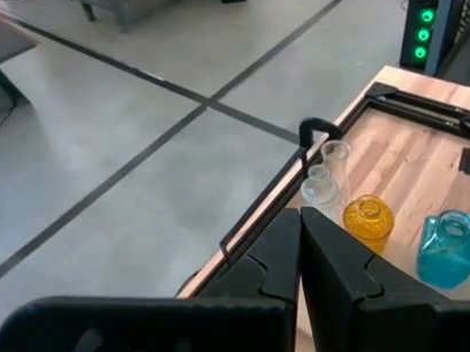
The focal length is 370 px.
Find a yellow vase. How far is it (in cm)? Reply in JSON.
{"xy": [366, 215], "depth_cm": 52.3}
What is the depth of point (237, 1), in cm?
360.3
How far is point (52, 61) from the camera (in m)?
3.083
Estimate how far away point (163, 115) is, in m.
2.418
